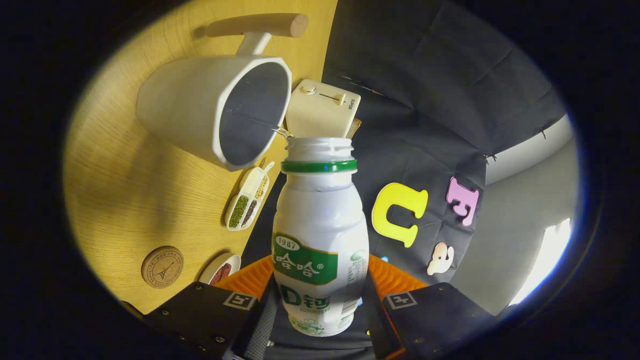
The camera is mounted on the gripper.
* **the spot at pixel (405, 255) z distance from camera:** 0.79 m
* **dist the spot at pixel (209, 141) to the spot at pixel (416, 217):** 1.00 m
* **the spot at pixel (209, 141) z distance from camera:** 0.09 m
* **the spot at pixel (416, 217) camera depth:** 0.85 m
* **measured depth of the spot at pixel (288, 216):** 0.08 m
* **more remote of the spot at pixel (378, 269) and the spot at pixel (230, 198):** the spot at pixel (230, 198)
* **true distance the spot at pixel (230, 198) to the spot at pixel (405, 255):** 0.89 m
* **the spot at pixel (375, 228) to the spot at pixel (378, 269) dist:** 0.76 m
